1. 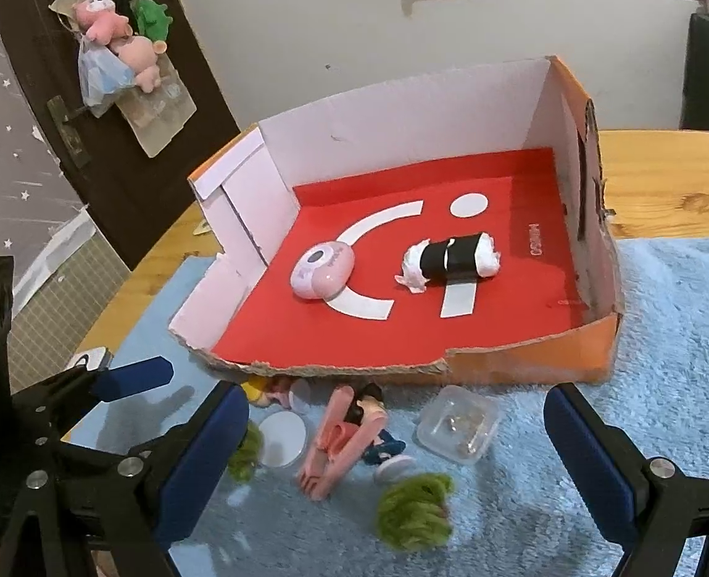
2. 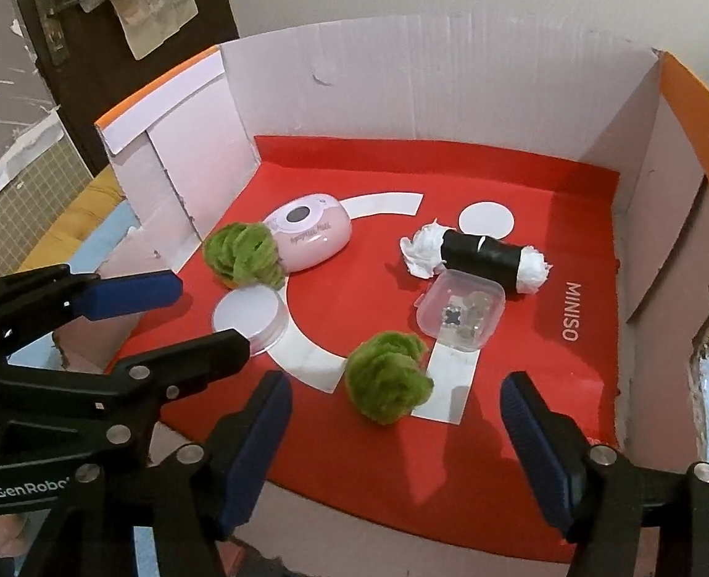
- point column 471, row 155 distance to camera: 213 mm
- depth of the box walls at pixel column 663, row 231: 123 mm
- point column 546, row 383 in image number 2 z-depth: 138 mm
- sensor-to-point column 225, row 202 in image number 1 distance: 304 mm
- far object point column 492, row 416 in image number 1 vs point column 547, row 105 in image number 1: point column 547, row 105 in image number 1
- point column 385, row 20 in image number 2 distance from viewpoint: 172 mm
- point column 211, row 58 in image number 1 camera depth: 1336 mm
